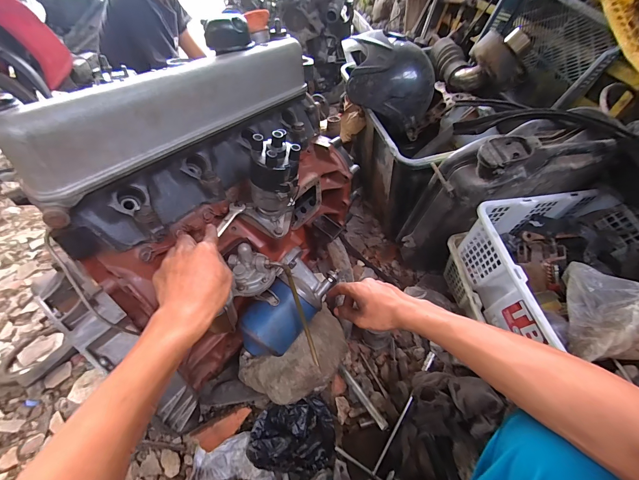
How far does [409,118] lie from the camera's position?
0.89 metres

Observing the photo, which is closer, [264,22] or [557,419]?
[557,419]

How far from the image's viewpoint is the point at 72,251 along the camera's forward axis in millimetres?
383

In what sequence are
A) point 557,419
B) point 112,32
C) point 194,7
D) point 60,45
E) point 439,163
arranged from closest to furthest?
point 557,419 → point 439,163 → point 112,32 → point 194,7 → point 60,45

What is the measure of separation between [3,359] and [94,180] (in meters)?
0.88

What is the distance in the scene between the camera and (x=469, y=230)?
2.137 feet

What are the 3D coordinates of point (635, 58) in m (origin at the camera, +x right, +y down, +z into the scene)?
(0.598, -0.342, 0.562)

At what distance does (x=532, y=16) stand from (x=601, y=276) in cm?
79.8

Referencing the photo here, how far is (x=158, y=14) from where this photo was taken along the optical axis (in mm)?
1063

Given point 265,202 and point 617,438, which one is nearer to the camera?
point 617,438

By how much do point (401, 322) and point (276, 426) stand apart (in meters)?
0.46

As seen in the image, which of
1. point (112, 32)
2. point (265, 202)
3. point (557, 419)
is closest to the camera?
point (557, 419)

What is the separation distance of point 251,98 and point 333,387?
0.66 m

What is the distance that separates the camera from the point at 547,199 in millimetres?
620

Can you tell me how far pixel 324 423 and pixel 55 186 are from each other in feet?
2.18

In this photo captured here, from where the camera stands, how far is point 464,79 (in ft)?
2.94

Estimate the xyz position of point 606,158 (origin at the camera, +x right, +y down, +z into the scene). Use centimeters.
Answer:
(54.9, -15.6, 57.0)

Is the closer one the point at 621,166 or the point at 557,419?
the point at 557,419

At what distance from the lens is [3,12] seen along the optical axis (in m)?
1.36

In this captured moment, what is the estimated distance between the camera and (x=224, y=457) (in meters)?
0.64

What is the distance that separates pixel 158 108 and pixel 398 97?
0.65 m

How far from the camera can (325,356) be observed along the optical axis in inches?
24.03

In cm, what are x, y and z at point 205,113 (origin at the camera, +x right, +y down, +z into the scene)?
(-16.5, -18.4, 43.2)
